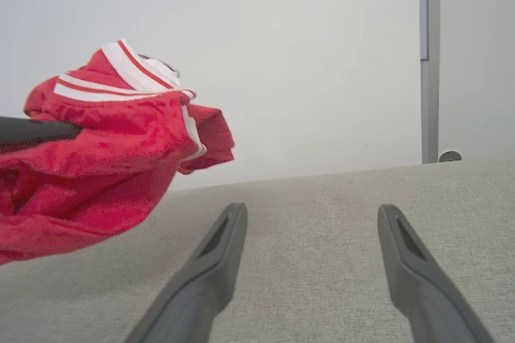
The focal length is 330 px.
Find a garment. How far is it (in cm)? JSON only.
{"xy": [73, 183], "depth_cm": 21.5}
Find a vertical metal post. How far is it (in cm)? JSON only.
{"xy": [429, 48], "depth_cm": 55.6}
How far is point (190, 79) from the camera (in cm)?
58.7
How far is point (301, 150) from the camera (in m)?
0.63
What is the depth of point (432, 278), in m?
0.08
